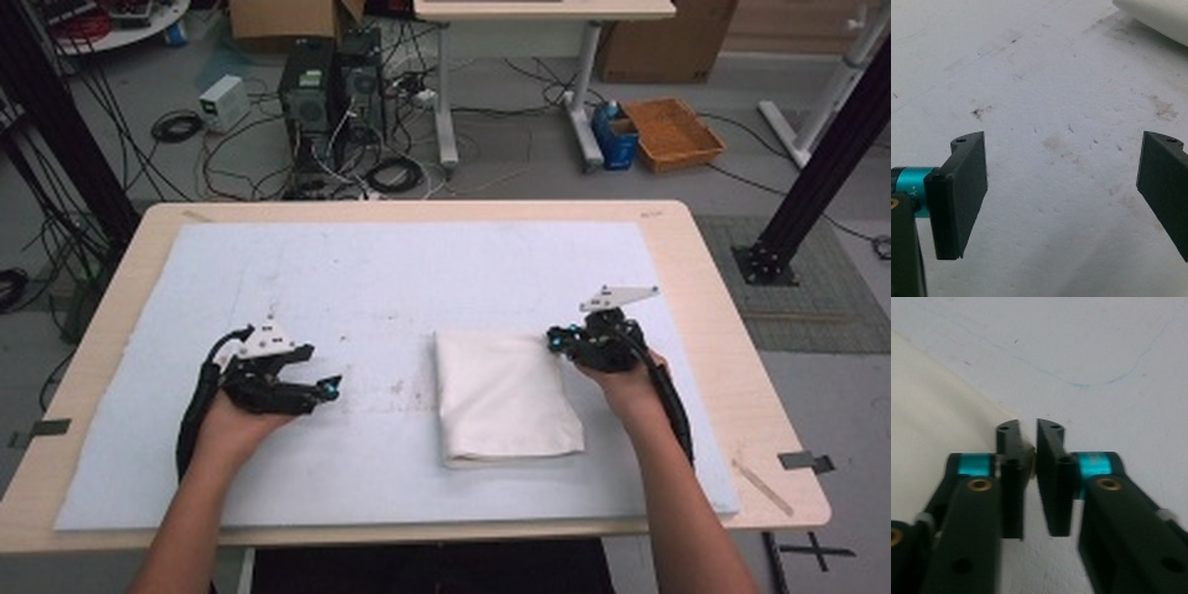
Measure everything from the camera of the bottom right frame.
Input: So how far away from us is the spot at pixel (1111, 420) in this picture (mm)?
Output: 160 millimetres
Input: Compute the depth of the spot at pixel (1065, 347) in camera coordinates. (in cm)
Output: 19.1 centimetres
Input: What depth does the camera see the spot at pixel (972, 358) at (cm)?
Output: 17.9 centimetres
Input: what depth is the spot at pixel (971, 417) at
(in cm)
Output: 14.6 centimetres
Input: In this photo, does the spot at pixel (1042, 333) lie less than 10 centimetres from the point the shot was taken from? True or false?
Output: false
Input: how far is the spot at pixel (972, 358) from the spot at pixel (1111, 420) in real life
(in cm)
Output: 9.9 centimetres
